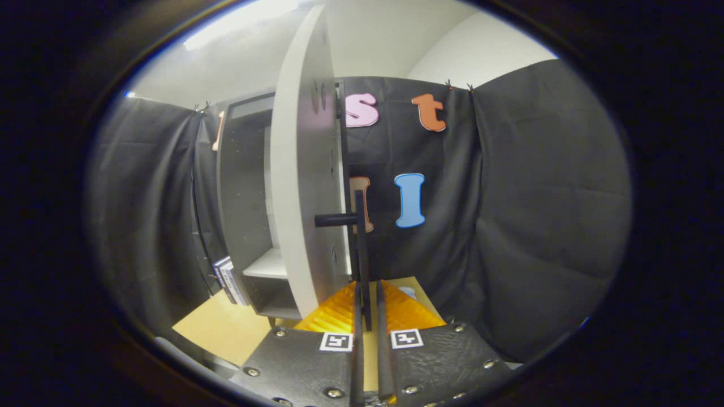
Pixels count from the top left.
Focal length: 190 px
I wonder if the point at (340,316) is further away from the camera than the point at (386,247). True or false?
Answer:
False
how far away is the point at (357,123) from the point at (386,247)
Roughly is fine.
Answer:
About 55cm
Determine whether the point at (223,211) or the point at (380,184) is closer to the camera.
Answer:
The point at (223,211)
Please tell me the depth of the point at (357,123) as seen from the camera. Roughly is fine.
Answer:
About 60cm
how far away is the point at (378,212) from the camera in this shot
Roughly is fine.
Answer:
About 68cm
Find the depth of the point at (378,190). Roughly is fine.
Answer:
About 66cm
